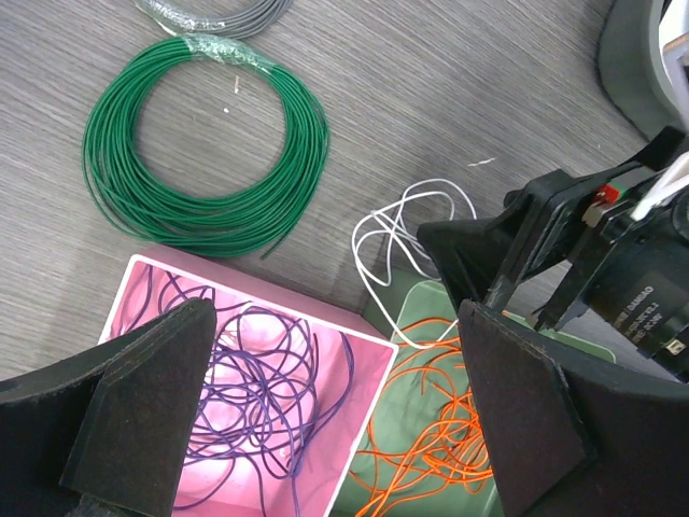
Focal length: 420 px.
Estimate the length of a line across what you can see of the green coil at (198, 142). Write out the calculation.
True size: about 13.7 cm
Endpoints: (92, 112), (320, 177)
Size in the image = sqrt((320 - 92)^2 + (177 - 112)^2) = 237 px
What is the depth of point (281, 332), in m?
0.29
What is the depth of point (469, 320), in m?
0.14
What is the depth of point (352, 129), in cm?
29.2
